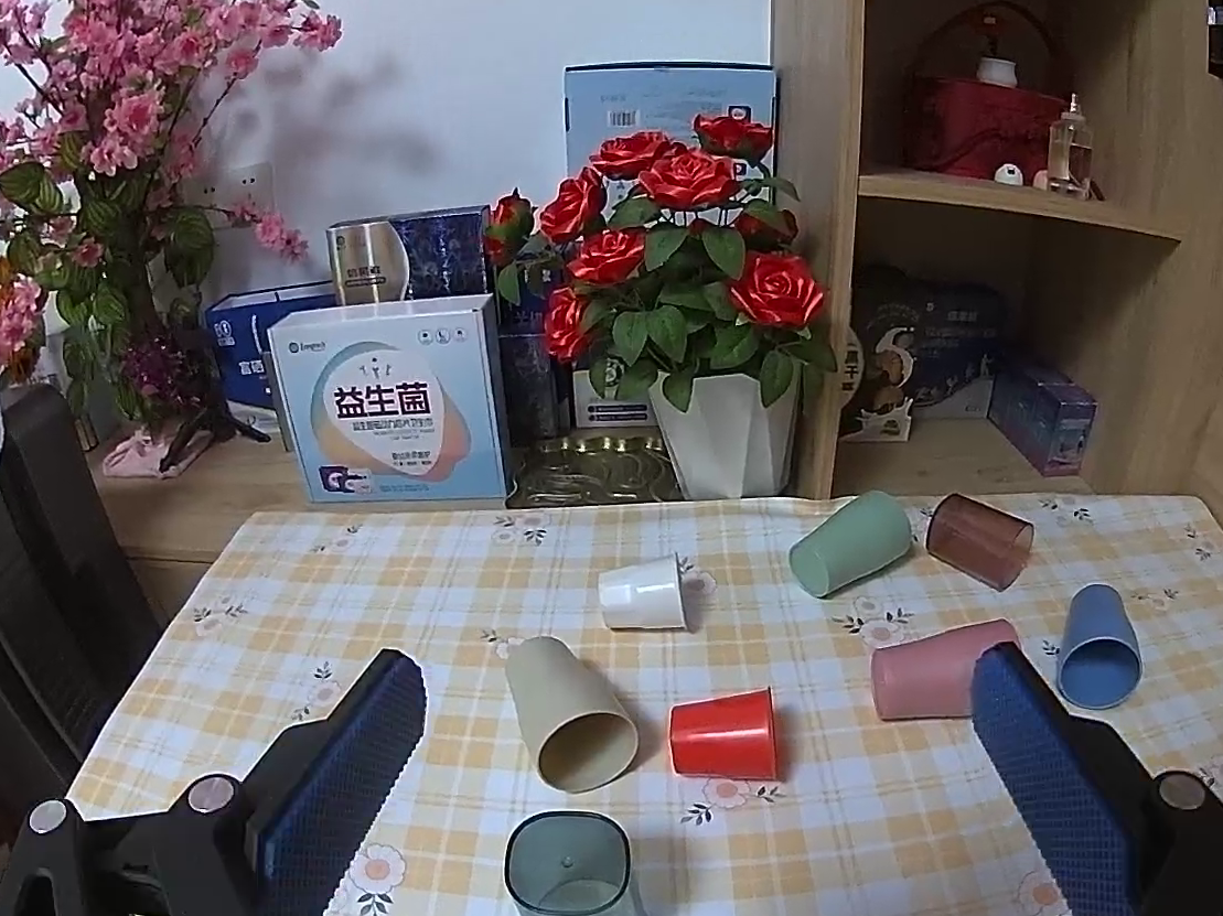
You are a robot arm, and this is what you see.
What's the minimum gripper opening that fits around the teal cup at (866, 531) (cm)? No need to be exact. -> That'd be about 6 cm.
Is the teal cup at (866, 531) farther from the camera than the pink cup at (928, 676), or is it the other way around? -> I'd go with the teal cup.
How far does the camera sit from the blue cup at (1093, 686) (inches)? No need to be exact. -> Approximately 18 in.
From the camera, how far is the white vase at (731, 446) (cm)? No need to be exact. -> Roughly 69 cm from the viewpoint.
